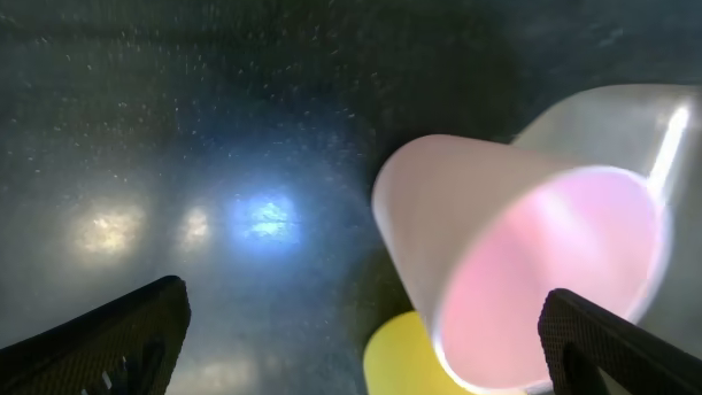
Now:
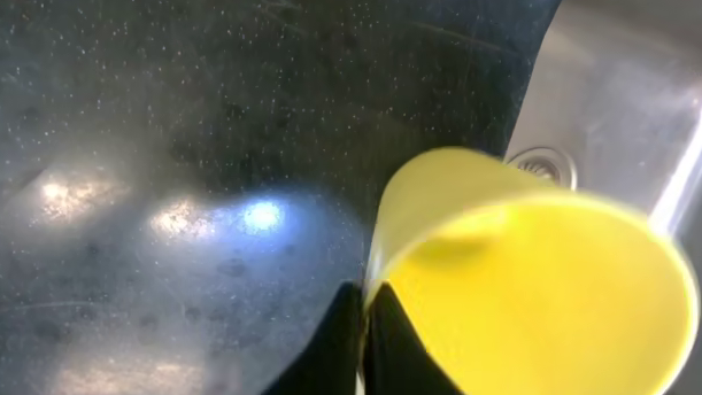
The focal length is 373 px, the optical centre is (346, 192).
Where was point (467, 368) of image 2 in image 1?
out of view
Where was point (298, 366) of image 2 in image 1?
on the gripper
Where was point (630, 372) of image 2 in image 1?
out of view
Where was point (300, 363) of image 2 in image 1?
on the gripper
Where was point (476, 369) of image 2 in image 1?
out of view
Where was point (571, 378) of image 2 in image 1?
out of view
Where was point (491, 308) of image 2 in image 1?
out of view
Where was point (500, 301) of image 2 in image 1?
out of view
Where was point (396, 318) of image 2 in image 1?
on the gripper
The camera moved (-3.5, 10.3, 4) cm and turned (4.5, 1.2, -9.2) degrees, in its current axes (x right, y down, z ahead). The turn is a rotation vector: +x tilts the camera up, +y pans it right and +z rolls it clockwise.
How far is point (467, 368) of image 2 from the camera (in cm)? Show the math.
Match in image 1: out of view, so can't triangulate
Depth by eye ≈ 12.9 cm
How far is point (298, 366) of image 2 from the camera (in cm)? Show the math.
Match in image 1: it moves with the camera, so can't triangulate
Depth by eye ≈ 6.8 cm
